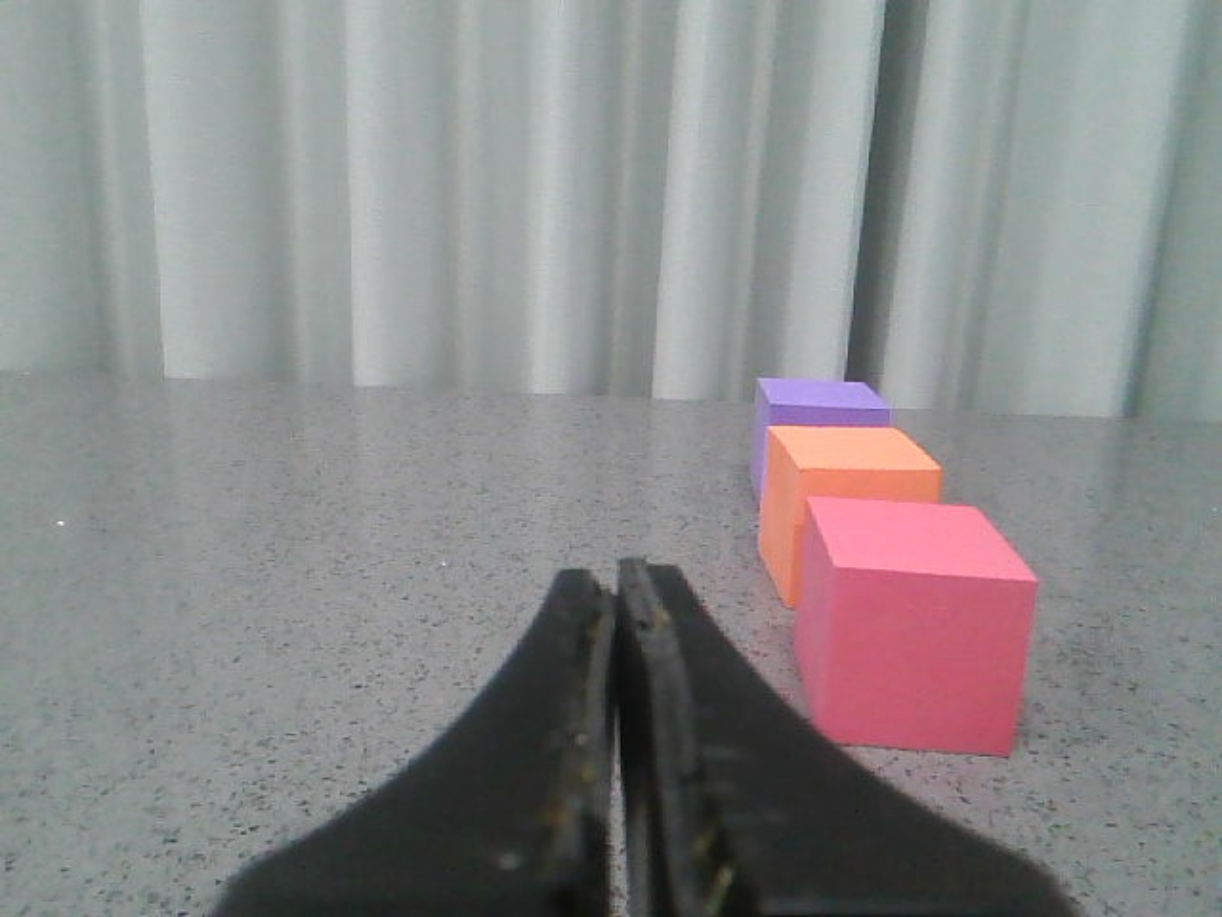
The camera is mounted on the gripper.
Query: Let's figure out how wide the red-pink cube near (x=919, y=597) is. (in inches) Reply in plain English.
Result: To grasp the red-pink cube near (x=919, y=597), the gripper must open about 3.1 inches.
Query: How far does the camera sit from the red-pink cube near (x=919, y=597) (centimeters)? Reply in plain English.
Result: Seen from the camera, the red-pink cube near (x=919, y=597) lies at a depth of 28.4 centimeters.
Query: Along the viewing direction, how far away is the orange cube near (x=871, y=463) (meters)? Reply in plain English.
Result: In this image, the depth of the orange cube near (x=871, y=463) is roughly 0.382 meters.
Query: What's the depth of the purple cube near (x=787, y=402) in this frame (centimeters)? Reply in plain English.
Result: The depth of the purple cube near (x=787, y=402) is 48.3 centimeters.
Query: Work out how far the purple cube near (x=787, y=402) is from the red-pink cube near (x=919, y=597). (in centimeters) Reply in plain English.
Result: distance from the purple cube near (x=787, y=402) to the red-pink cube near (x=919, y=597) is roughly 20.8 centimeters
